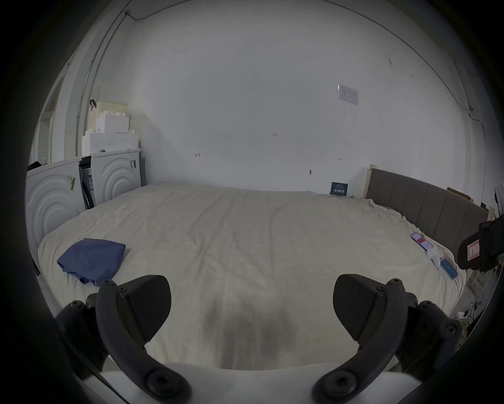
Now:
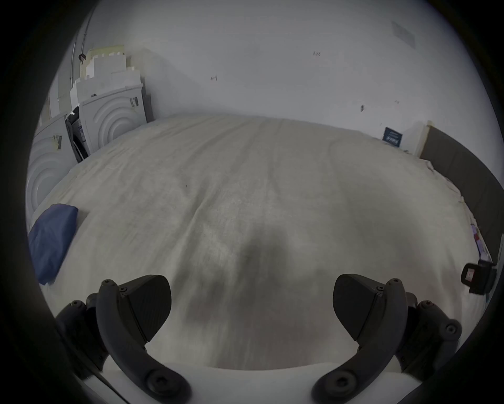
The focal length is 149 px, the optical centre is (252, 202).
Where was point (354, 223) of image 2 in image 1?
[272, 252]
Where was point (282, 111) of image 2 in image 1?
[248, 183]
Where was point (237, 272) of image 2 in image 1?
[221, 269]
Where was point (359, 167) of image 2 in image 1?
[289, 224]
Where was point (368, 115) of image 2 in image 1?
[315, 176]
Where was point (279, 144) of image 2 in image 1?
[241, 216]
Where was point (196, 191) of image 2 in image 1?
[199, 242]
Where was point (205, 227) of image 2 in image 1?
[207, 256]
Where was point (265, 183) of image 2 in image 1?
[231, 239]
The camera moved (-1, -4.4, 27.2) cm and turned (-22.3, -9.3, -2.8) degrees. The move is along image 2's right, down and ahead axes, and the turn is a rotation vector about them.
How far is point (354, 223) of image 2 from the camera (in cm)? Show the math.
In image 1: (272, 252)
Lens distortion: too large to triangulate
Depth by eye ≈ 17.3 cm
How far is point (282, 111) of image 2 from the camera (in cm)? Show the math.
In image 1: (248, 183)
Lens distortion: too large to triangulate
Depth by eye ≈ 81.8 cm
